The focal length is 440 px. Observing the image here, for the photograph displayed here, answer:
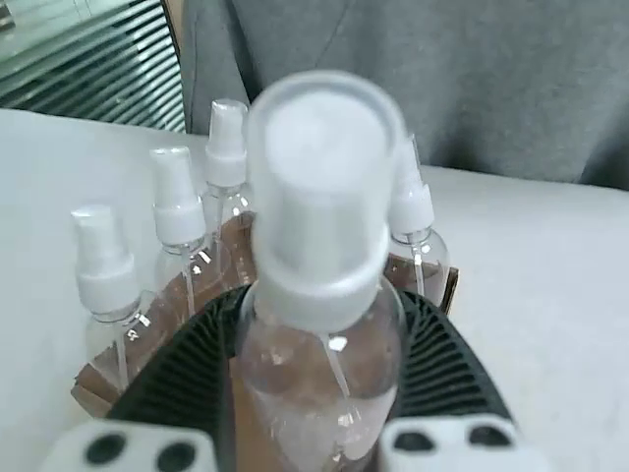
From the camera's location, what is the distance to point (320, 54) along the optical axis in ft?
1.323

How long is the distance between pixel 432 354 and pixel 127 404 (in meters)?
0.064

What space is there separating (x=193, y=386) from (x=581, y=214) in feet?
1.252

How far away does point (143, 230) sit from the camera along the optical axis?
15.09 inches

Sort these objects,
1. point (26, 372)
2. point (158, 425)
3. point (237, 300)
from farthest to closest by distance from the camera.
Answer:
point (26, 372) > point (237, 300) > point (158, 425)

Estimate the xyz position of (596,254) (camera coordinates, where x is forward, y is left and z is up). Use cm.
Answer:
(34.6, -21.0, -1.4)

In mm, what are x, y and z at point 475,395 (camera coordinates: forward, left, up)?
(87, -29, -31)

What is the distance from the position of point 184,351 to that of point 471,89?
0.348m

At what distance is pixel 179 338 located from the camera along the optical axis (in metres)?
0.105

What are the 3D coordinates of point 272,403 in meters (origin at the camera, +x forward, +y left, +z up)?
(0.113, 0.013, -0.043)

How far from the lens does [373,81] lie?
0.399 meters

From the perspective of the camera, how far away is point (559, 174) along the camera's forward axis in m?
0.399

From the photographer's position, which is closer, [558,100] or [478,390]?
[478,390]

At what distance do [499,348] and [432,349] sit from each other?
0.210 m

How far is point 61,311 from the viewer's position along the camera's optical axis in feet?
1.052

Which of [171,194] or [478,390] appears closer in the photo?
[478,390]

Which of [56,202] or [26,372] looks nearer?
[26,372]

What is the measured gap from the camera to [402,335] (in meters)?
0.112

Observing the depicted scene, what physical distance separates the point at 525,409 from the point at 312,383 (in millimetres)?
201

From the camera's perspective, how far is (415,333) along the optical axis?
0.352 feet

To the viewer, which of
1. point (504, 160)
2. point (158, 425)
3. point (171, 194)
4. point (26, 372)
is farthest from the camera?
point (504, 160)

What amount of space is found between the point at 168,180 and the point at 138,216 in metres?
0.228

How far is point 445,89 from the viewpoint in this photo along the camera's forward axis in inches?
15.10
